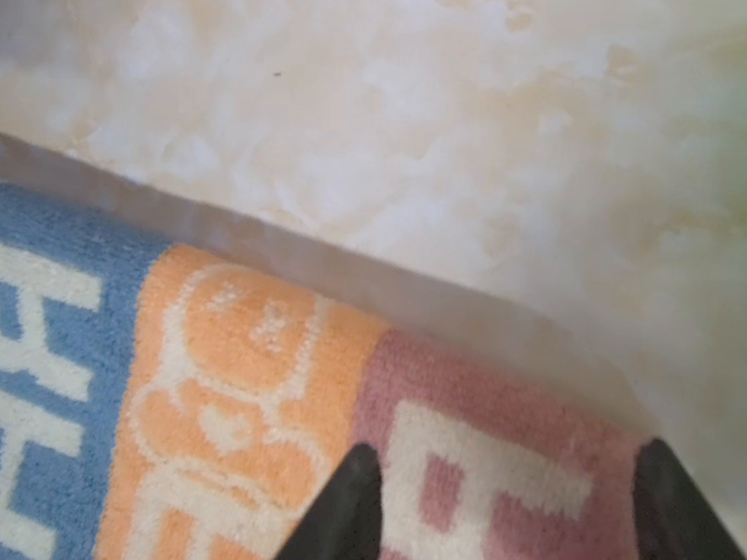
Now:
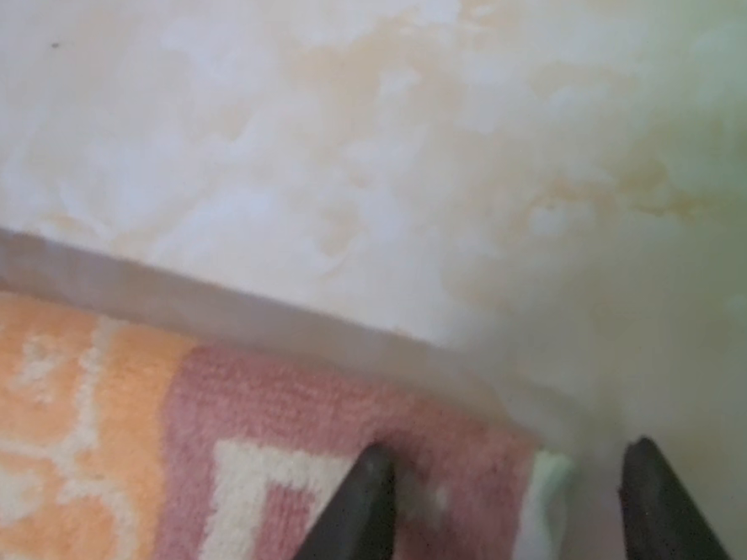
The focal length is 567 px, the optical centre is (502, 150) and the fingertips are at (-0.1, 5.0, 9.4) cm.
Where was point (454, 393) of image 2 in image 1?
[589, 375]
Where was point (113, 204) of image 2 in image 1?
[318, 202]
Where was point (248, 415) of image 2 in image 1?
[431, 380]
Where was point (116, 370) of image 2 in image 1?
[332, 332]
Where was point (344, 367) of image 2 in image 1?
[498, 355]
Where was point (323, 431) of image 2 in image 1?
[483, 408]
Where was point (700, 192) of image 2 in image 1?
out of view
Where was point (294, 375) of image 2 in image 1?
[464, 360]
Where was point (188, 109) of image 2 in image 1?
[381, 131]
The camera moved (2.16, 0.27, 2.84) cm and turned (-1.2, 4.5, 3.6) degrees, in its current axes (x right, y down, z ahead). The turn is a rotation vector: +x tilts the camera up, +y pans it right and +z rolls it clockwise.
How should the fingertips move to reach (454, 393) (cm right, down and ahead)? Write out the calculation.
Match in image 1: (589, 375)
Lens distortion: small
Corrected for the turn = (589, 375) rotated by (1.2, -4.5, -3.6) degrees = (557, 355)
Parallax in x = 557 - 454 = 103 px
Pixels from centre = 557 - 502 = 55 px
Depth = (focal length · move right - pixels from centre · move ahead) / parallax = (567 · 2.16 - 55 · 2.84) / 103 = (1224.72 - 156.2) / 103 = 1068.52 / 103 = 10.4 cm
Right of the camera ≈ -0.9 cm
Down from the camera ≈ 4.1 cm
Offset = (right, down, depth) - fingertips = (-0.9, 4.1, 10.4) - (-0.1, 5.0, 9.4) = (-0.8, -0.9, 1.0) cm
Between the fingers? maybe
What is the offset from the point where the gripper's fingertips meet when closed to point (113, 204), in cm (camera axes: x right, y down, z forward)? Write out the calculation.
Match in image 1: (318, 202)
Lens distortion: small
Corrected for the turn = (318, 202) rotated by (1.2, -4.5, -3.6) degrees = (271, 205)
Parallax in x = 271 - 113 = 158 px
Pixels from centre = 271 - 502 = -231 px
Depth = (focal length · move right - pixels from centre · move ahead) / parallax = (567 · 2.16 - (-231) · 2.84) / 158 = (1224.72 - (-656.04)) / 158 = 1880.76 / 158 = 11.9 cm
Right of the camera = (x - centre x) · depth / focal length = (113 - 502) · 11.9 / 567 = -8.2 cm
Down from the camera = (y - centre y) · depth / focal length = (204 - 150) · 11.9 / 567 = 1.1 cm
Offset = (right, down, depth) - fingertips = (-8.2, 1.1, 11.9) - (-0.1, 5.0, 9.4) = (-8.1, -3.9, 2.5) cm
Between the fingers? no
